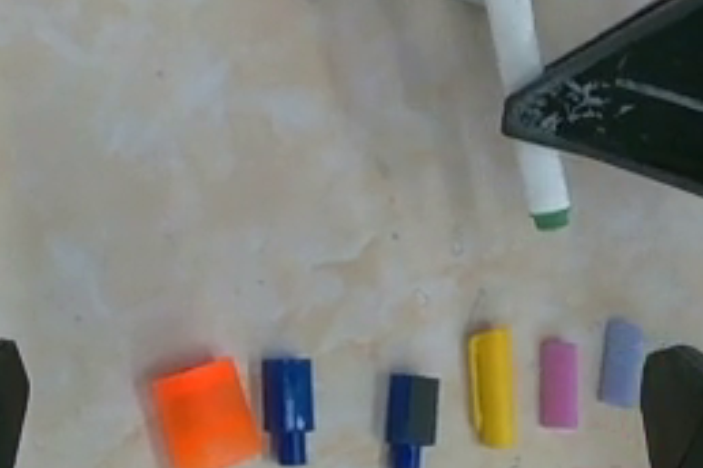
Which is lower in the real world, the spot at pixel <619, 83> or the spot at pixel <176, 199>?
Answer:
spot at pixel <176, 199>
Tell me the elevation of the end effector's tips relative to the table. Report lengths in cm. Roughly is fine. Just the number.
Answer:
18
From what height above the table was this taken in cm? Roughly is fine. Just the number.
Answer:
31
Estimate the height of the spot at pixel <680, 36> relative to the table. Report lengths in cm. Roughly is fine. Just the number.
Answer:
11
